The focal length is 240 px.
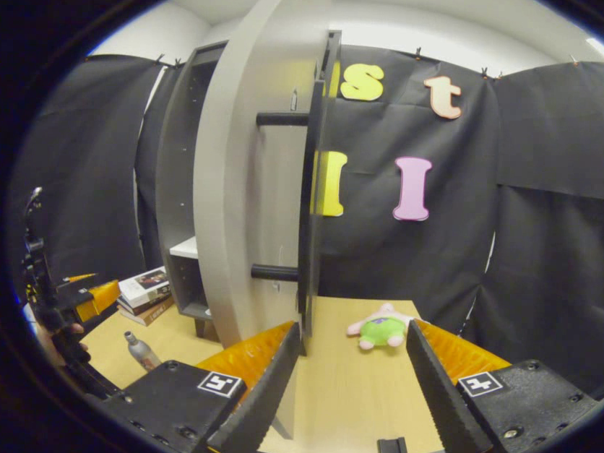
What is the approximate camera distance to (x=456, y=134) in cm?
69.7

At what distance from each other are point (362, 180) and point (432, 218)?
0.323 m

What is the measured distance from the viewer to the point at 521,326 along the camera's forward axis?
48.1 cm

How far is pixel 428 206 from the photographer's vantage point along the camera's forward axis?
2.609 feet

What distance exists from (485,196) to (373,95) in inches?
25.87

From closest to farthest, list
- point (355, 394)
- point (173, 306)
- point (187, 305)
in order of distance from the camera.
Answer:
1. point (355, 394)
2. point (187, 305)
3. point (173, 306)

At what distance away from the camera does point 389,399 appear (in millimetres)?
379

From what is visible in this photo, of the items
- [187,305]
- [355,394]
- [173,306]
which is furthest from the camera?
[173,306]

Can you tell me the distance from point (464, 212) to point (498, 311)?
503 mm

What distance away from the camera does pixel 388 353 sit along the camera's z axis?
0.561 meters

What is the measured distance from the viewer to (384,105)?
2.544ft

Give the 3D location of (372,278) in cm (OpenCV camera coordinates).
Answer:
(29.0, 24.8, 91.6)

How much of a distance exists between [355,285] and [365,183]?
48.3 cm

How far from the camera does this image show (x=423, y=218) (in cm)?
80.8

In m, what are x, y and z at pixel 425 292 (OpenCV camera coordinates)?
(0.518, 0.327, 0.856)

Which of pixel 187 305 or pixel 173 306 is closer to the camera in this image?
pixel 187 305

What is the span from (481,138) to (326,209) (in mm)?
743

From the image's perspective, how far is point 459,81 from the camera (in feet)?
2.126

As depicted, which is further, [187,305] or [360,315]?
[360,315]

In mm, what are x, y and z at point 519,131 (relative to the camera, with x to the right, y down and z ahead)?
(793, -445, 520)

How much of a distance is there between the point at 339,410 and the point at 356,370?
159 mm

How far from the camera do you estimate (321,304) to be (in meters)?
0.886
